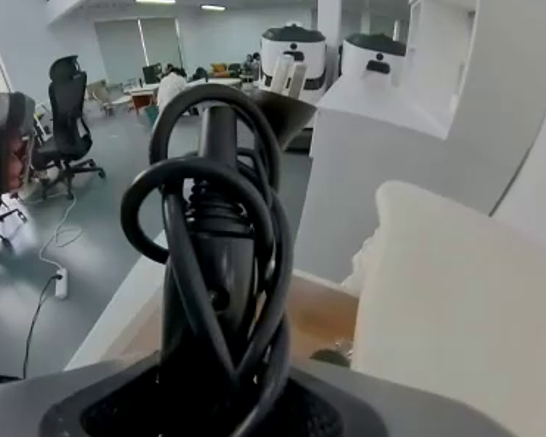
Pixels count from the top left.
(1) is the spot at pixel <196, 242> nearer to camera compared to the spot at pixel <34, 312>
Solution: yes
(2) What depth would a depth sensor at the camera report for the spot at pixel <311, 308>? Use millimetres.
Solution: approximately 294 millimeters
(3) Who's closer to the camera, the hair dryer at <206, 243> or the spot at pixel <68, 174>?
Solution: the hair dryer at <206, 243>
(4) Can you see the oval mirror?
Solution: no
